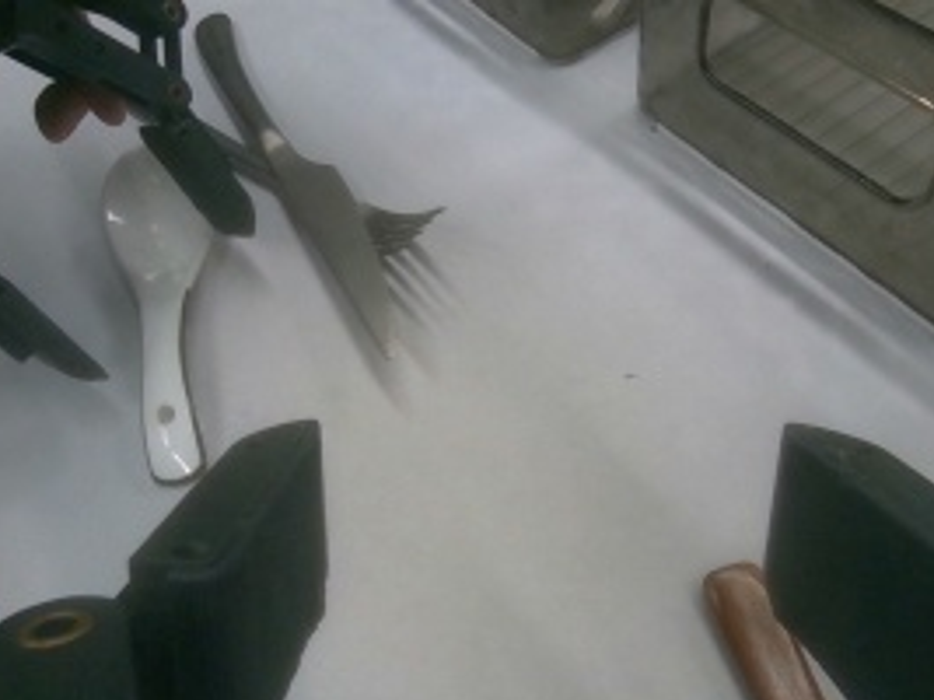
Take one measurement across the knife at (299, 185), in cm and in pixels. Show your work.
True span ≈ 2.0 cm
Edges: (282, 197), (328, 166)
Apparent span = √((328 - 282)² + (197 - 166)²) = 55 px
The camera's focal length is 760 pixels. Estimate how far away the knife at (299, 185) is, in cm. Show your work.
Depth = focal length × true span / apparent span = 760 × 2.0 / 55 = 27.6 cm
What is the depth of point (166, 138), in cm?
23.0
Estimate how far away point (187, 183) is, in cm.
24.5
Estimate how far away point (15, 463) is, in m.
0.245
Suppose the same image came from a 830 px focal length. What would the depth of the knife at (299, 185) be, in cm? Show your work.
Depth = focal length × true span / apparent span = 830 × 2.0 / 55 = 30.2 cm
